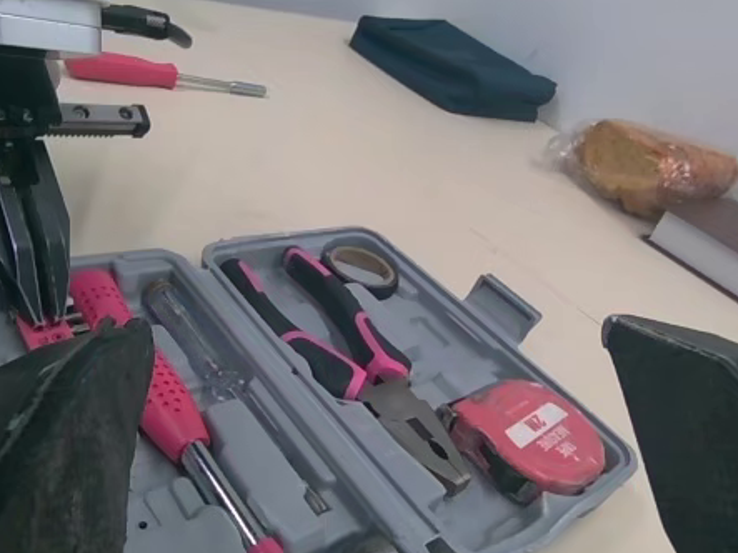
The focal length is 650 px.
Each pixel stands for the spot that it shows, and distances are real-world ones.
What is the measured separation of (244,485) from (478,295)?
0.578 ft

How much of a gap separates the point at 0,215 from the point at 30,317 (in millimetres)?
39

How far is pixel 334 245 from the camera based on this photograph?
37.3cm

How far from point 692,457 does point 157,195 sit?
35.2 centimetres

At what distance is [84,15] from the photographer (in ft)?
0.692

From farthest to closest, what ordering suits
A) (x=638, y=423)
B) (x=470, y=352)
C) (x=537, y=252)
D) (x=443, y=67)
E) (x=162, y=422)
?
(x=443, y=67) > (x=537, y=252) > (x=470, y=352) > (x=162, y=422) > (x=638, y=423)

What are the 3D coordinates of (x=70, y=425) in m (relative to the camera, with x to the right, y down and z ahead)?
(-0.031, 0.015, 0.066)

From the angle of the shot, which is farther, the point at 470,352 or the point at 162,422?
the point at 470,352

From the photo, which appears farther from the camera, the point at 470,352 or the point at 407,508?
the point at 470,352

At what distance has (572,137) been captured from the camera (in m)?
0.696

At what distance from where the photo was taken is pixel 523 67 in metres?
0.876

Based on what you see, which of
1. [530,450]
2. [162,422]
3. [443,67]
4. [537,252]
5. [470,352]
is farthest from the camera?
[443,67]

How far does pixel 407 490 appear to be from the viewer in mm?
234

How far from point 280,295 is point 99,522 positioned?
0.255m

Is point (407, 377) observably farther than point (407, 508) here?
Yes

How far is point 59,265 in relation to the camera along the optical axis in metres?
0.245

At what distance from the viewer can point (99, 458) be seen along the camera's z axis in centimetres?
7.4

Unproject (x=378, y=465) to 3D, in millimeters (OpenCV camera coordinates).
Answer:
(3, 69, 241)

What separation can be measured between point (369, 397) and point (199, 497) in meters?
0.085

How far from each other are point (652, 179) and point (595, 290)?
7.69 inches

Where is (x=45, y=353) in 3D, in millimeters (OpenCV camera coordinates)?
(-37, 9, 74)

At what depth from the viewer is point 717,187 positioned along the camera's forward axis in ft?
2.197

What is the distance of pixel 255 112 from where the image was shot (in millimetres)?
557
